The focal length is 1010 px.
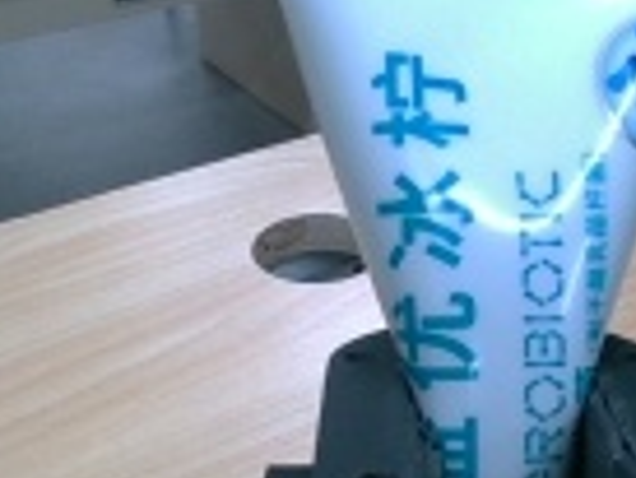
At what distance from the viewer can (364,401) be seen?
3.54 inches

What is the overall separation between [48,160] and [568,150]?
176.2 cm

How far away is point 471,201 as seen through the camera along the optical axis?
85 millimetres

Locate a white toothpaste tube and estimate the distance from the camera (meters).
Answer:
[517,150], 0.085 meters

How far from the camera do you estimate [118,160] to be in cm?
177.3

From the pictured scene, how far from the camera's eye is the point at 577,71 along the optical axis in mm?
84

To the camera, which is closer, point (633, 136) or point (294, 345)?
point (633, 136)

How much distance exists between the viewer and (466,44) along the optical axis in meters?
0.084

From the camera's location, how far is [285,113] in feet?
6.246

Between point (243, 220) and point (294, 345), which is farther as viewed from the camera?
point (243, 220)

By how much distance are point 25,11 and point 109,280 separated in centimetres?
108.1

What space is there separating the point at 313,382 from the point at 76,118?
1.674m

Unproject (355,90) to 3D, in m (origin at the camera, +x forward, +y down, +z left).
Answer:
(0.086, -0.012, -0.003)

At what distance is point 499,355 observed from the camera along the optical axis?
87 millimetres

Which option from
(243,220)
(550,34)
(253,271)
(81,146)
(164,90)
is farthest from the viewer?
(164,90)

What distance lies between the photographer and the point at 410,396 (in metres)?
0.091

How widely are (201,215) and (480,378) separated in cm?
33.1

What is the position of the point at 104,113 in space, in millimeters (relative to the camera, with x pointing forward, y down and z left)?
(1927, -225, 389)
